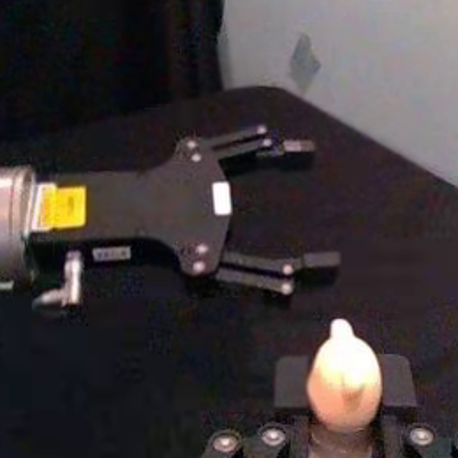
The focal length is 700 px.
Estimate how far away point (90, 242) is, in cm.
33.0
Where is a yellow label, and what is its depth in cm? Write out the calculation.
Pixel: (64, 201)
Opposite edges: (41, 208), (85, 208)
Size in the image = 85 - 41 = 44 px
Actual size ≈ 2.1 cm
Distance from the camera = focal length · actual size / size in the image = 700 · 2.1 / 44 = 33.4 cm
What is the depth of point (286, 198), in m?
0.627
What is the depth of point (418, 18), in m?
0.620
